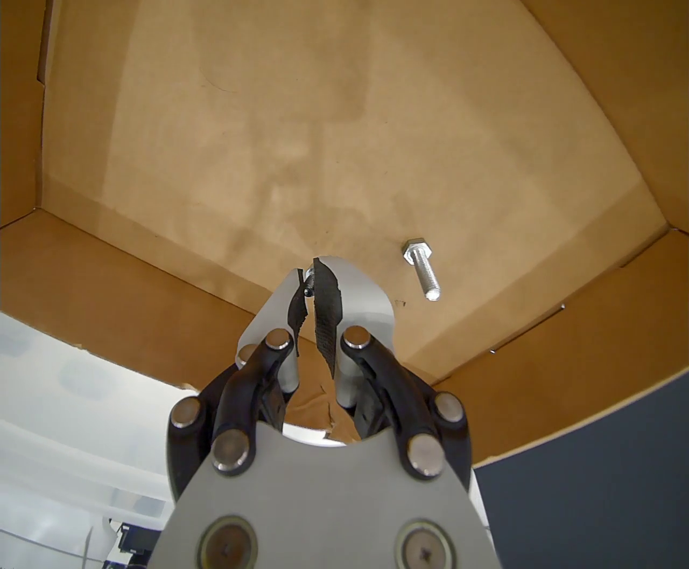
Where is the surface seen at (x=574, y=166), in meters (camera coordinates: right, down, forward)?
(0.117, -0.053, 0.112)

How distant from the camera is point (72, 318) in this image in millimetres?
118

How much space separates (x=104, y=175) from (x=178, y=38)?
0.077 meters

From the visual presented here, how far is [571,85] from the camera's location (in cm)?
9.4

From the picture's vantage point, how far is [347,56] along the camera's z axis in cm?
9.6

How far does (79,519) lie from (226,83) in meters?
0.532

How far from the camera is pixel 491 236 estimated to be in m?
0.136

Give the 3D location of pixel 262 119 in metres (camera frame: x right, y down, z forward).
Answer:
(-0.029, -0.069, 0.111)

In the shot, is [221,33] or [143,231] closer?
[221,33]

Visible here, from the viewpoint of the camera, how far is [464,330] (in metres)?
0.178

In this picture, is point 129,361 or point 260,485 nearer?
point 260,485

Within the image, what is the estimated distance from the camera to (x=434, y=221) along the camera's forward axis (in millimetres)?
133

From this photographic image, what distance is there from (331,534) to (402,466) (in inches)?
0.75

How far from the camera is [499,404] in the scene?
16.4 cm

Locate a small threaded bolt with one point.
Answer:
(308,280)

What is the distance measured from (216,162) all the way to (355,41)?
0.259 ft

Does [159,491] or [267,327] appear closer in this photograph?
[267,327]

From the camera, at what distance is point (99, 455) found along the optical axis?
26.4cm
